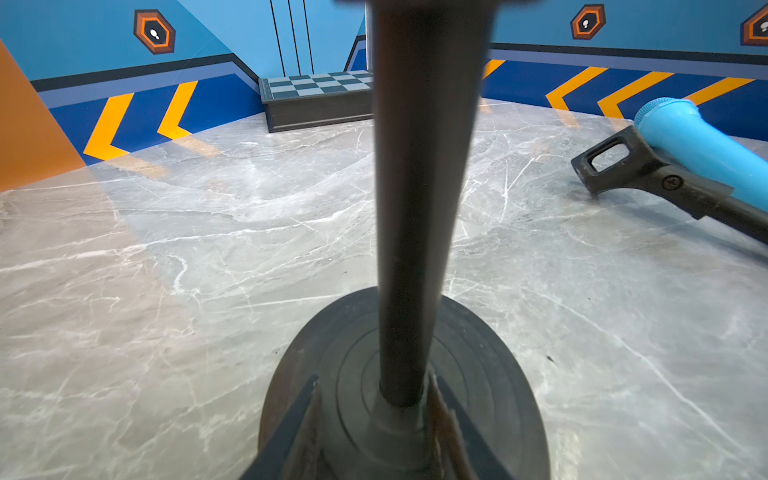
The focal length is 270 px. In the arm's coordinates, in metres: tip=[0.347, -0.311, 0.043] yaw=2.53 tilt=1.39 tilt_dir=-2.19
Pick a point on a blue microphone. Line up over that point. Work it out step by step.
Blue microphone: at (673, 127)
Going straight down, the gripper lands at: (376, 387)
Error right in the picture ≈ 0.319 m
Error up in the picture ≈ 0.247 m
Picture right, in the arm's axes = (cos(yaw), sin(yaw)) = (cos(2.53), sin(2.53)) = (-0.819, 0.574)
Picture up, in the arm's axes = (-sin(yaw), cos(yaw)) = (-0.574, -0.819)
Move = error right × picture right + error up × picture up = 0.319 × (-0.819, 0.574) + 0.247 × (-0.574, -0.819) = (-0.403, -0.019) m
Goal = tip + move = (0.347, -0.311) + (-0.403, -0.019) = (-0.056, -0.330) m
Distance to move = √((-0.403)² + (-0.019)²) = 0.403 m
Lined up before moving (within 0.02 m)? 0.403 ≥ 0.02, so no
